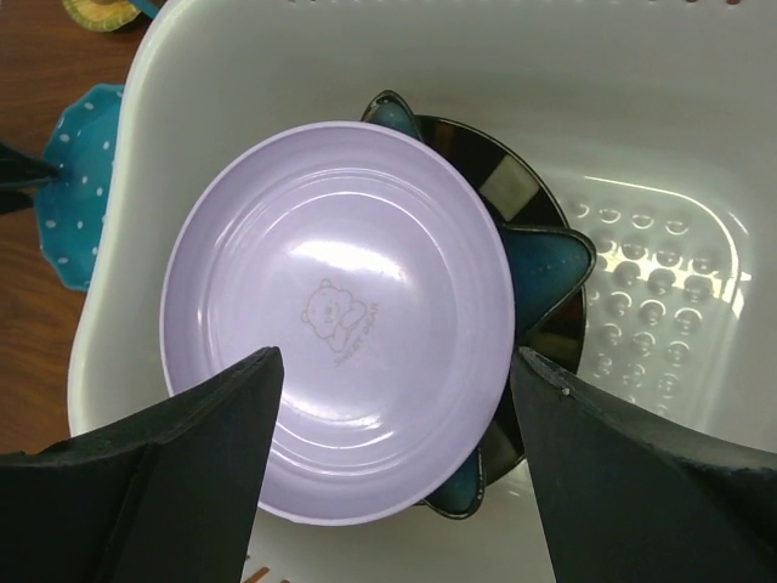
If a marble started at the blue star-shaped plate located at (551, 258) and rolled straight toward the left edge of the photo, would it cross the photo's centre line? yes
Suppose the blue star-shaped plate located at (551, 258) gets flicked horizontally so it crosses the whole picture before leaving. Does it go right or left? left
